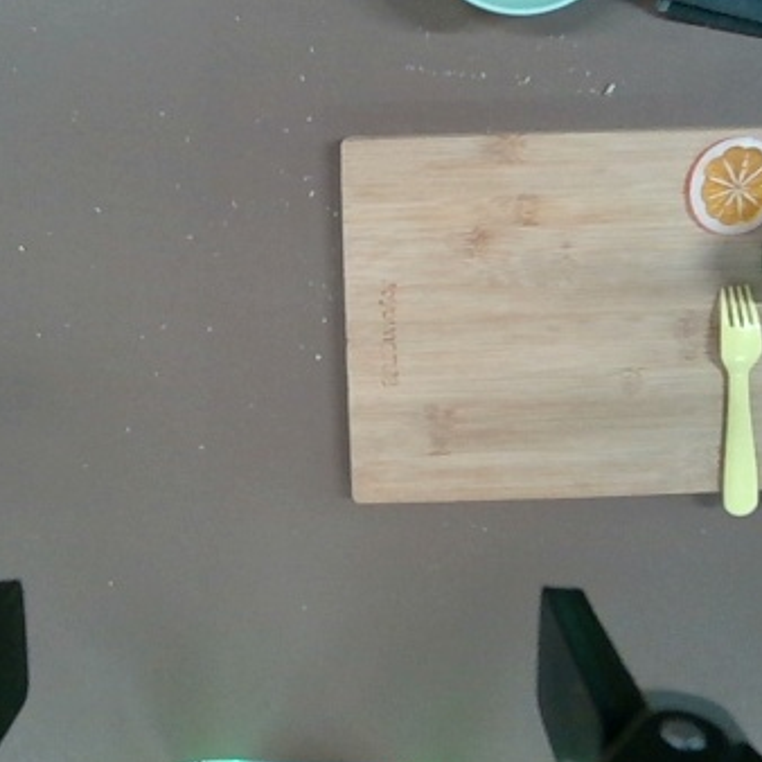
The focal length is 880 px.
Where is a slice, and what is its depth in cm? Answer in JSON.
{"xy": [736, 179], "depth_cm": 50.9}
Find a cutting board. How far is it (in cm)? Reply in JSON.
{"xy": [535, 276], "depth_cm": 53.0}
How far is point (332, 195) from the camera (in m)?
0.532
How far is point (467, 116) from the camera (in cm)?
51.8
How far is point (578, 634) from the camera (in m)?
0.129
